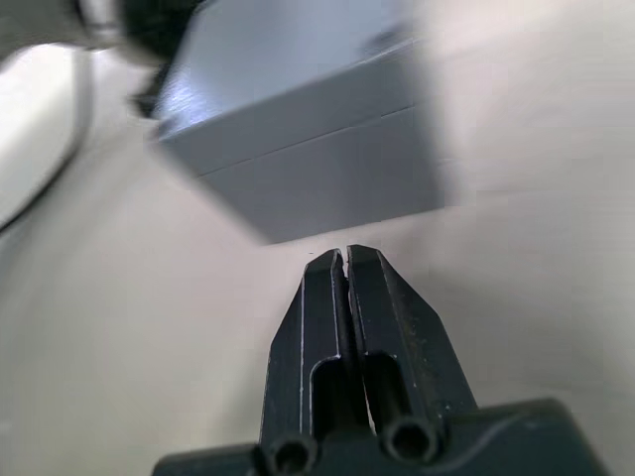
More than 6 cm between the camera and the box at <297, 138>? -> yep
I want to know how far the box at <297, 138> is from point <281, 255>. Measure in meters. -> I'd say 0.048 m.
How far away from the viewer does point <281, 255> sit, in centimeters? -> About 12.0 cm from the camera.
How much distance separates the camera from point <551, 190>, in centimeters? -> Close to 9.9 cm.
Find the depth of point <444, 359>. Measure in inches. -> I'd estimate 2.5 in.
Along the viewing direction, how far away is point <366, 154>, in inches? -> Depth: 3.5 in.
